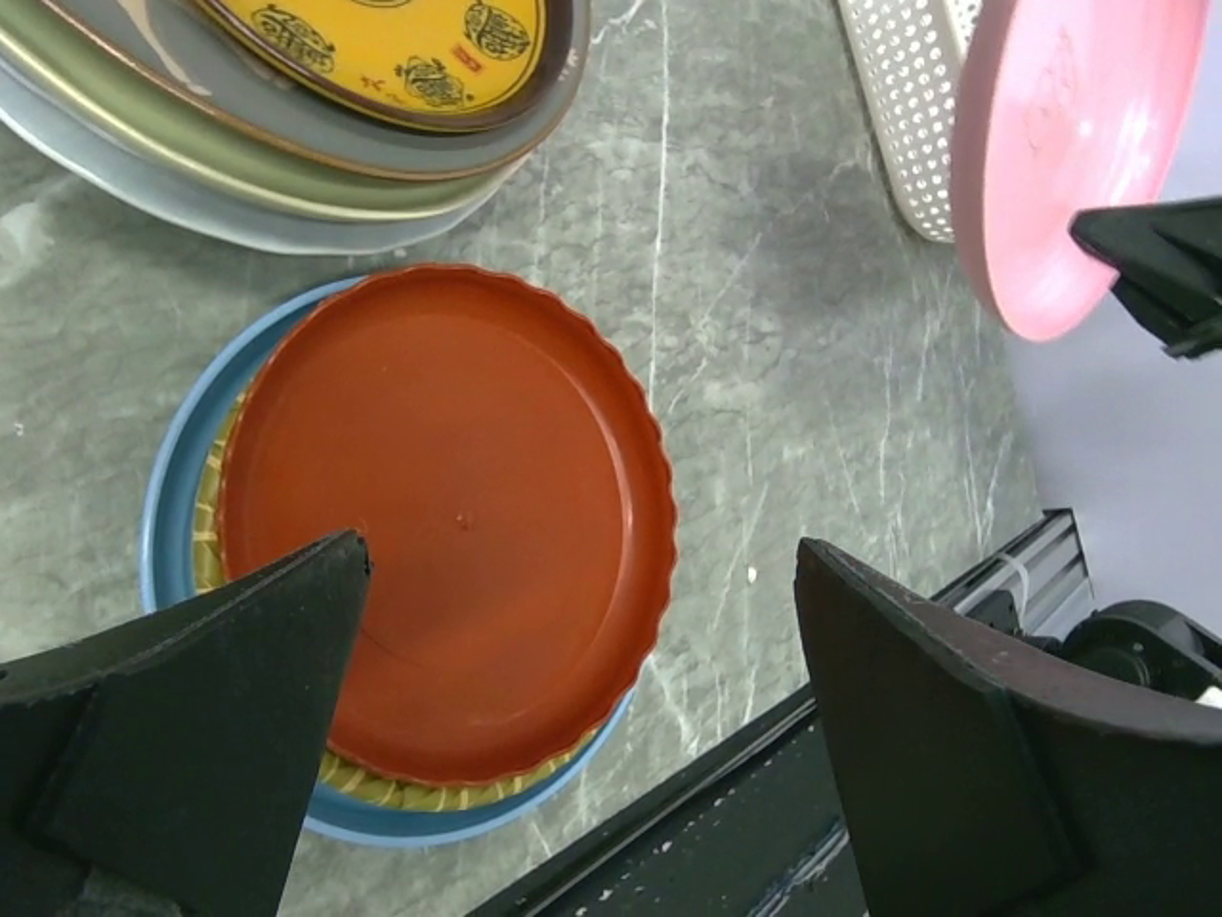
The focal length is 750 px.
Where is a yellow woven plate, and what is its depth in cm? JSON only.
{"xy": [340, 774], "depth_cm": 21.9}
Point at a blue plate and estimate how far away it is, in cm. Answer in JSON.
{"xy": [340, 816], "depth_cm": 22.8}
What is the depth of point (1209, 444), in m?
0.639
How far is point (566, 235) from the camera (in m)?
0.356
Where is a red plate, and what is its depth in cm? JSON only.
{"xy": [447, 415], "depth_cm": 26.6}
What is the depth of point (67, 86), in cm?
17.8
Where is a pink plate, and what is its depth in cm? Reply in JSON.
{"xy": [1075, 86], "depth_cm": 33.4}
